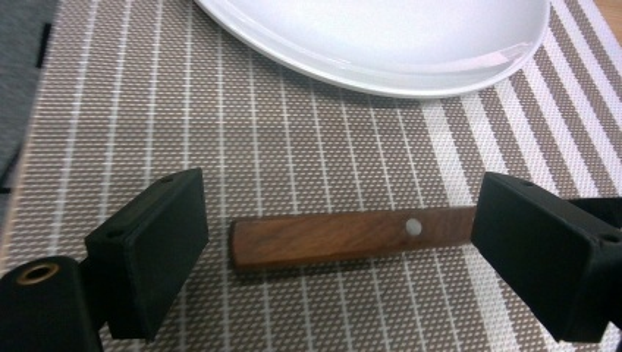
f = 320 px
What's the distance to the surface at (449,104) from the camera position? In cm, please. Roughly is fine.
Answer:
15 cm from the camera.
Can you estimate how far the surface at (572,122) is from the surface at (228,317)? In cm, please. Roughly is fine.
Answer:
About 19 cm.
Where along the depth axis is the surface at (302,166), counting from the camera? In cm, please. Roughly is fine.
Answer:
Close to 12 cm.
